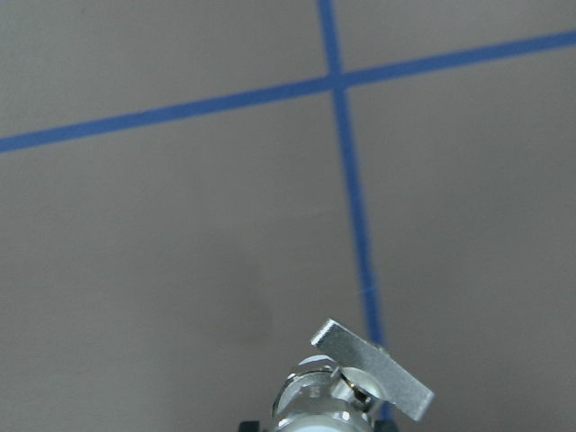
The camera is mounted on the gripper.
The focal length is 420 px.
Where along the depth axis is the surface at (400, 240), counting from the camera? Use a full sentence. In this image, the depth of the surface at (400, 240) is roughly 303 mm.
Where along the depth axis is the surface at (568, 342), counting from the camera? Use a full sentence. In this image, the depth of the surface at (568, 342) is roughly 303 mm.
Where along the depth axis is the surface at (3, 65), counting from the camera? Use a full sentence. In this image, the depth of the surface at (3, 65) is roughly 307 mm.
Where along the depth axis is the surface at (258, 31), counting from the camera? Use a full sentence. In this image, the depth of the surface at (258, 31) is roughly 298 mm.
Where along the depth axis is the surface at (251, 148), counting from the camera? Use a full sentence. In this image, the depth of the surface at (251, 148) is roughly 302 mm.
